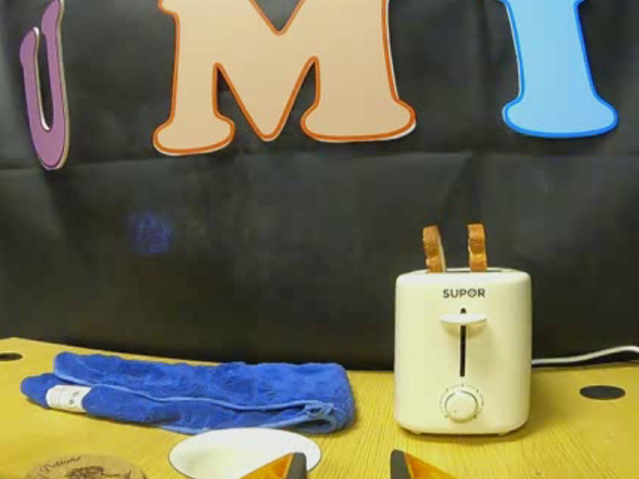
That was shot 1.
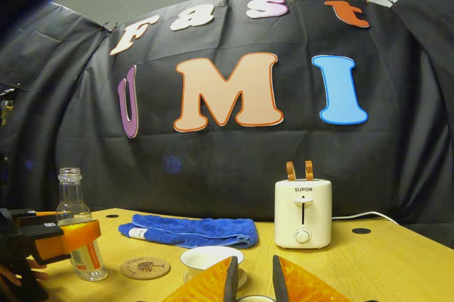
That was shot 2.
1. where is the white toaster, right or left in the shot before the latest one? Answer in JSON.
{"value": "right"}
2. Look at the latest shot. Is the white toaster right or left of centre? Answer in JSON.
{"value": "right"}
